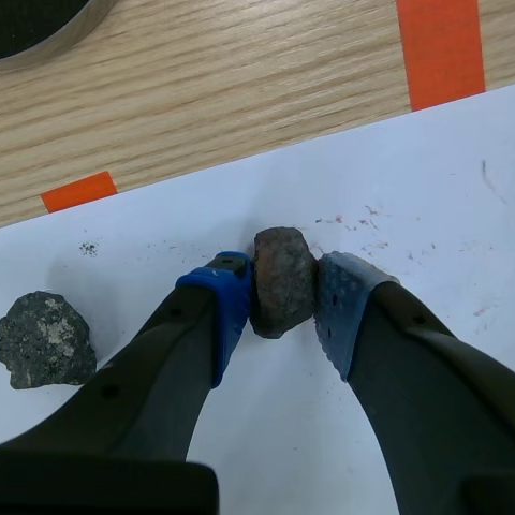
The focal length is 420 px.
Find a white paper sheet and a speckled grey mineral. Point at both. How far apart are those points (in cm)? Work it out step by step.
White paper sheet: at (490, 150), depth ~ 11.7 cm
Speckled grey mineral: at (45, 339), depth ~ 11.0 cm
Offset in the image plane ~ 13.2 cm
Depth offset = 11.7 - 11.0 = 0.7 cm
Total distance = sqrt(offset in the image plane**2 + depth offset**2) = sqrt(13.2**2 + 0.7**2) = 13.2 cm
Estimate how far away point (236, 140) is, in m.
0.113
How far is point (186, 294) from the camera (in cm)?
11.5
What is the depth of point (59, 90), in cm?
10.7
